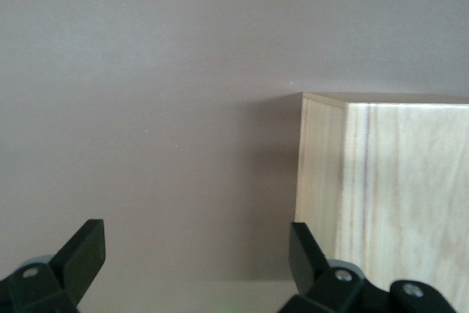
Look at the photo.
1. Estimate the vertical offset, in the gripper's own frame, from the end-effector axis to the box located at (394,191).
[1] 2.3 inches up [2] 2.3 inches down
2
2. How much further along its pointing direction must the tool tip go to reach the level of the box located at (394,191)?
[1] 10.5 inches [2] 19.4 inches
1
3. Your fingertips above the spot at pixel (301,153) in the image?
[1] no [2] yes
1
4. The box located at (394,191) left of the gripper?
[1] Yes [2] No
2
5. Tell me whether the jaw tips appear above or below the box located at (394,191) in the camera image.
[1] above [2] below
2
